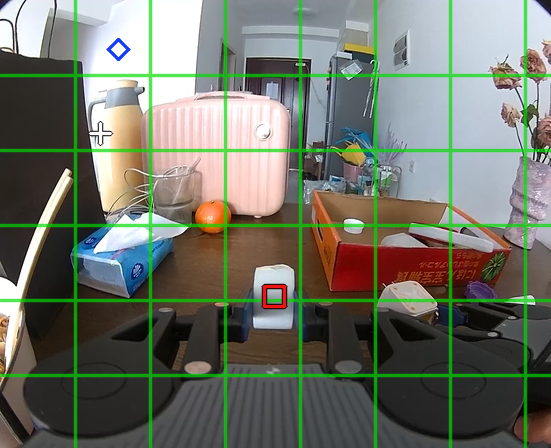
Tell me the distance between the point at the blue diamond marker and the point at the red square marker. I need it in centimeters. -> 346.9 cm
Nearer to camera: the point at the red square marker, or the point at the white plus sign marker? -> the point at the red square marker
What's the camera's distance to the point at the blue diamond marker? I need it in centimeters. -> 208.4 cm
